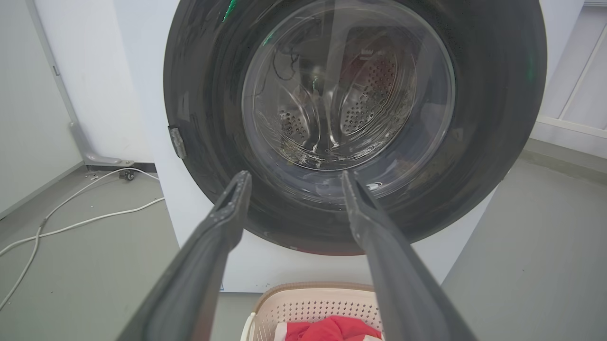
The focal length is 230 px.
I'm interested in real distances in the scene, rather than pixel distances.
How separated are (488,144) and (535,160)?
1.39 m

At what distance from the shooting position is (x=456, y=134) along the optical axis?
0.33 m

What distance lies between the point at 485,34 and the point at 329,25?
7.31 inches

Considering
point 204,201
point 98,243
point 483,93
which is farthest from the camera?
point 98,243

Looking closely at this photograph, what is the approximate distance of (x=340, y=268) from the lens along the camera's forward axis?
1.746 ft

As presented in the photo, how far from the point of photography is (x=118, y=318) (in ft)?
1.73

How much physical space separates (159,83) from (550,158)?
6.161 feet

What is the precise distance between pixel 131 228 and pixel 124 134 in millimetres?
438

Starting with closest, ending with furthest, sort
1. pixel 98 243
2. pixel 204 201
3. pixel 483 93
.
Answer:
pixel 483 93 → pixel 204 201 → pixel 98 243

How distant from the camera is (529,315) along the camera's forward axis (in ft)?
1.80

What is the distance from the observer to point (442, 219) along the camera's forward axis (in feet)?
1.27

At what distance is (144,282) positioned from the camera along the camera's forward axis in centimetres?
61.1

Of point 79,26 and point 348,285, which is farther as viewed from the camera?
point 79,26

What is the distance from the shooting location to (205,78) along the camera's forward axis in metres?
0.30

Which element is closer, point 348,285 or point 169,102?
point 169,102

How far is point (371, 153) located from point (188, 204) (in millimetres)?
356

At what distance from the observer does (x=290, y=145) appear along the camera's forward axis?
423 mm

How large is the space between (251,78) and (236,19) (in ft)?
0.25

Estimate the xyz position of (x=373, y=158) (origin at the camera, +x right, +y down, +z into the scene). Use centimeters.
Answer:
(13.1, -0.7, 44.0)

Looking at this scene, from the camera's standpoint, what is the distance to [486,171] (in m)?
0.34

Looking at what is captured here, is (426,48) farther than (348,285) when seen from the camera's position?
No

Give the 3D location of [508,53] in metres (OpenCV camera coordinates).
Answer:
(0.243, -0.129, 0.266)

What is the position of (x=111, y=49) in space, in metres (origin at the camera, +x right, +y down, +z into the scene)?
(-0.693, -0.405, 0.802)
